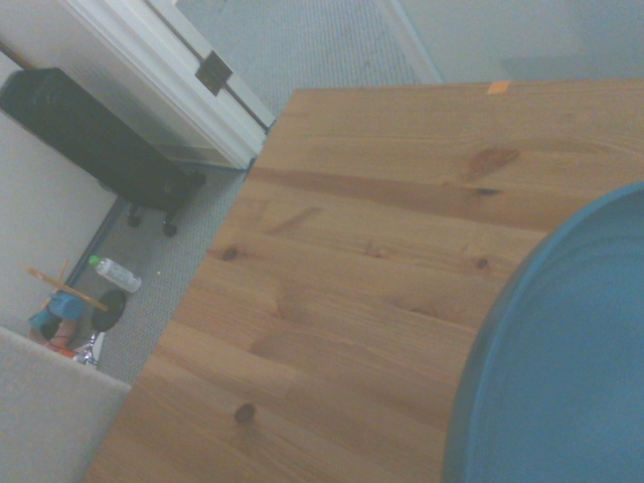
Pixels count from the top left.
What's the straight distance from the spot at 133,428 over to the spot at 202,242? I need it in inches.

approximately 58.1 in

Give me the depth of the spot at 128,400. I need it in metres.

approximately 0.741 m

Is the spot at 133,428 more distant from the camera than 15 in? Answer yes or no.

yes

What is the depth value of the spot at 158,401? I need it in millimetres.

approximately 711 mm

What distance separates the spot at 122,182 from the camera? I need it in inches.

approximately 83.2 in

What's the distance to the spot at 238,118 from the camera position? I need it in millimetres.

approximately 2143 mm

